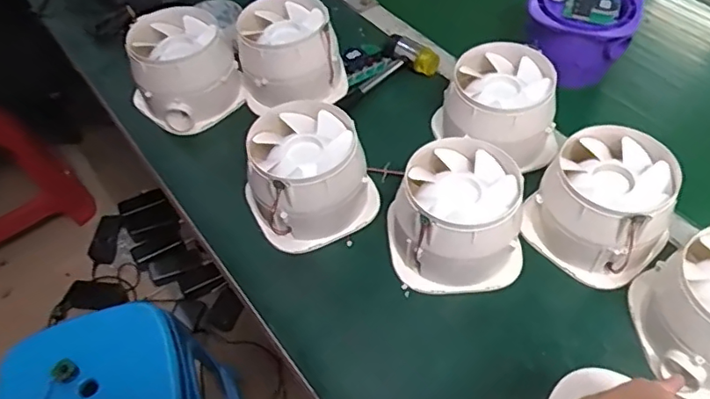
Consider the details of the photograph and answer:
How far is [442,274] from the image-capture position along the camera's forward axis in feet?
1.862

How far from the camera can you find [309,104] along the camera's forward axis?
61.9cm

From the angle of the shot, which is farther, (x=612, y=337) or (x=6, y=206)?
(x=6, y=206)

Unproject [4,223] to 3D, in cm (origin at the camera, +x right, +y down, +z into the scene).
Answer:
(-86.6, 6.0, 140.3)

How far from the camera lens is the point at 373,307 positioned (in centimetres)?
56.2

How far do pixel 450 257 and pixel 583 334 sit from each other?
0.472 feet

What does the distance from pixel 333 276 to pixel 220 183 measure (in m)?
0.220

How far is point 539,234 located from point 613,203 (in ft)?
0.285

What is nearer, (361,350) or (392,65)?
(361,350)

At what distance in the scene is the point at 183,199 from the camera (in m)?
0.696

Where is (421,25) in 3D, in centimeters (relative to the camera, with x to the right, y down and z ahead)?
(14.6, -38.0, 123.2)

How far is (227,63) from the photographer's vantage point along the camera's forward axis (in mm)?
708

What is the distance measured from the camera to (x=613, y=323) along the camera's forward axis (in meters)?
0.531

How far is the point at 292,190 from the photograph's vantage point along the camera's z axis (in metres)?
0.550

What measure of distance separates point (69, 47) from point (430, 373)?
799 mm

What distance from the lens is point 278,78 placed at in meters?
0.681

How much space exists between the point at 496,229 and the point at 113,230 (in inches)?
49.29

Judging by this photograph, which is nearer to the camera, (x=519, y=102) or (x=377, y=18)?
(x=519, y=102)

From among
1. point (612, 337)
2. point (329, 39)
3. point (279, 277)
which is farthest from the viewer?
point (329, 39)

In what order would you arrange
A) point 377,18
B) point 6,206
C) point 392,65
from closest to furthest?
1. point 392,65
2. point 377,18
3. point 6,206

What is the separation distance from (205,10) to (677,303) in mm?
672

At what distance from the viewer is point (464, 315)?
21.68 inches

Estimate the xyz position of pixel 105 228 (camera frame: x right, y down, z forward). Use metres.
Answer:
(-0.662, 0.076, 1.497)
